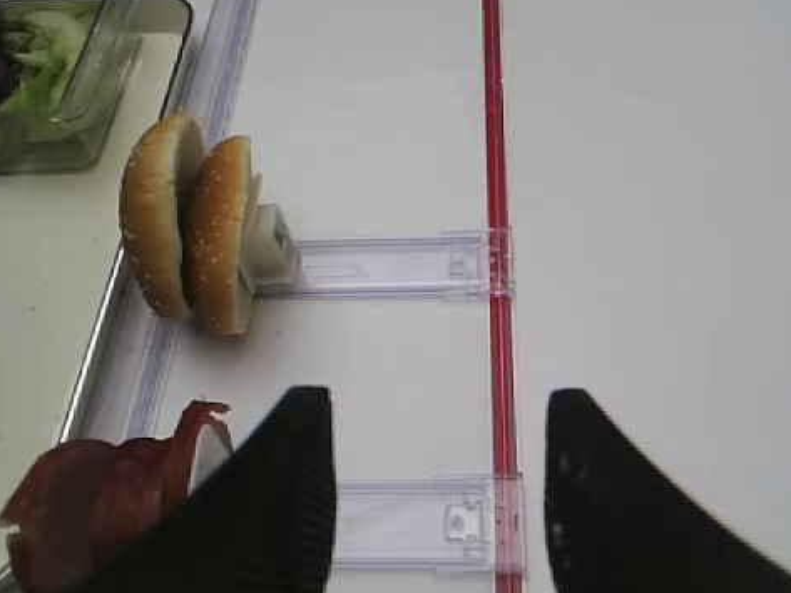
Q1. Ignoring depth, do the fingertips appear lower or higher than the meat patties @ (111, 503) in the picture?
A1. higher

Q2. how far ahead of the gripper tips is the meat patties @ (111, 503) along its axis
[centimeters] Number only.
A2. 11.1

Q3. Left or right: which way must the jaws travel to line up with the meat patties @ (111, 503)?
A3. left

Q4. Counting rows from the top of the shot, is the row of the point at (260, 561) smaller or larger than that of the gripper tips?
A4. larger

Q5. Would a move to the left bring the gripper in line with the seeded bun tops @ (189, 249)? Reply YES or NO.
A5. YES

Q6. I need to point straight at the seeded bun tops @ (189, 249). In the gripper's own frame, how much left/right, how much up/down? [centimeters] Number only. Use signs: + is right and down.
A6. [-10.2, 6.6]

